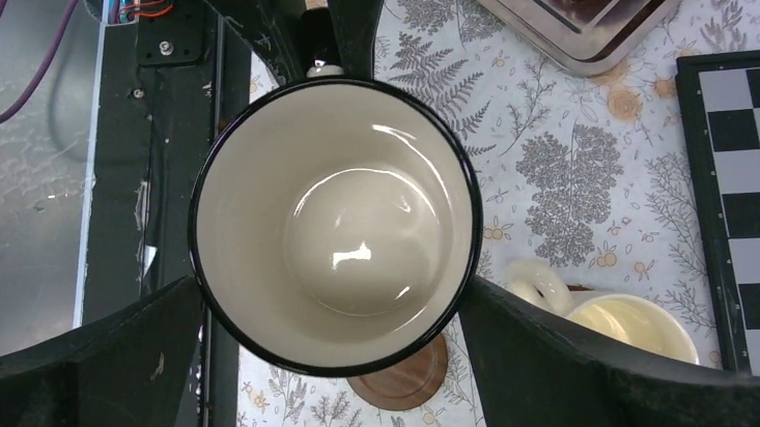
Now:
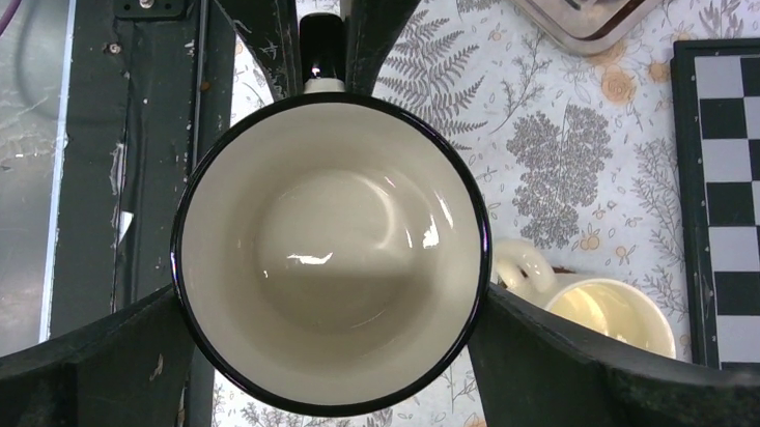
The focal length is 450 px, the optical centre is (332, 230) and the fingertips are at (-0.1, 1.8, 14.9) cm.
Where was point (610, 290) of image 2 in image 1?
[629, 307]
